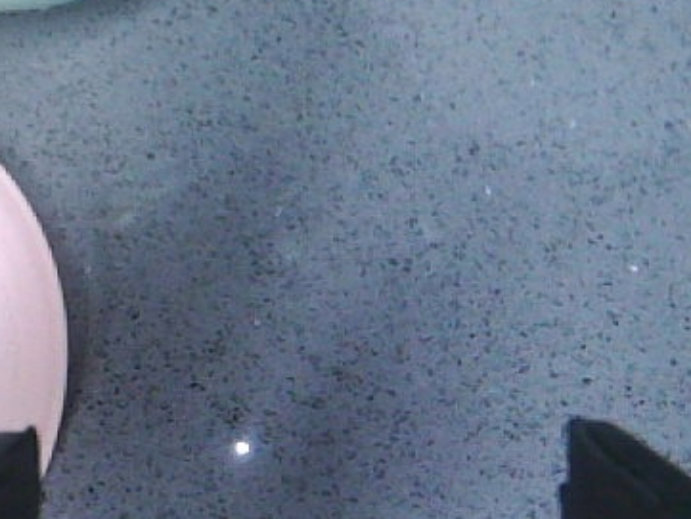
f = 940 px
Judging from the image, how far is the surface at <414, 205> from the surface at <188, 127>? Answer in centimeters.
8.1 cm
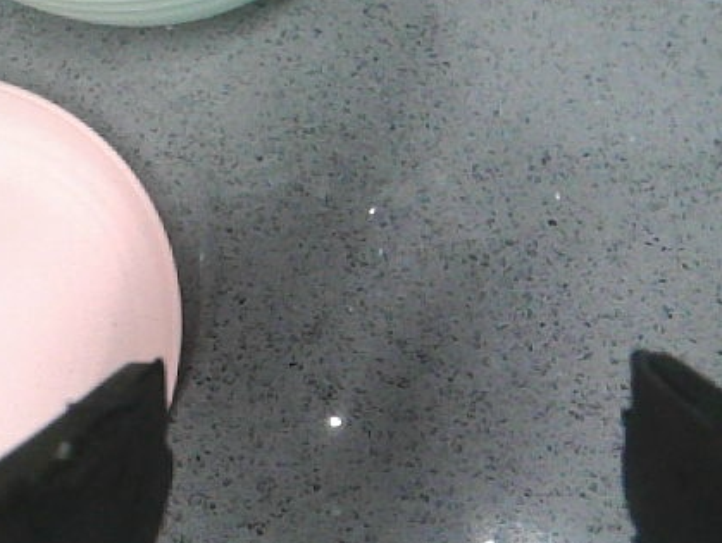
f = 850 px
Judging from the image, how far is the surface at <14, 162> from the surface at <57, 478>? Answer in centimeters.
25.4 cm
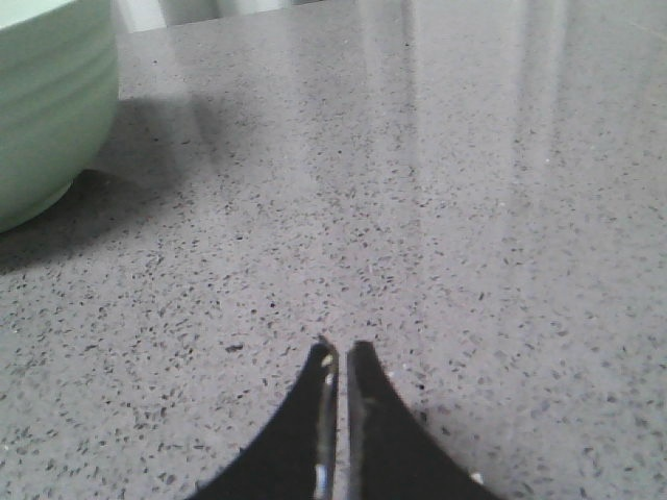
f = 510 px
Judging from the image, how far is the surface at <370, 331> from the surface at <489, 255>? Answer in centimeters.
6.0 cm
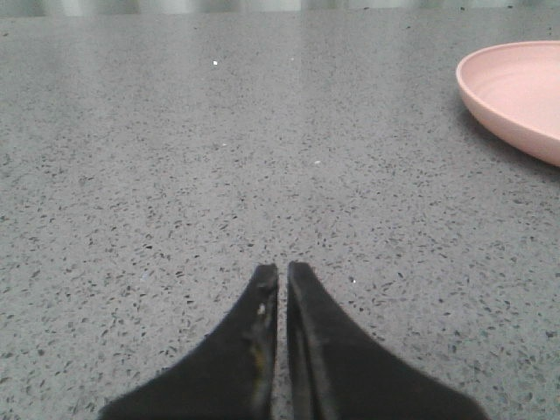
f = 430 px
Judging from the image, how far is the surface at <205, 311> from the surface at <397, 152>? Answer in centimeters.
15.3 cm
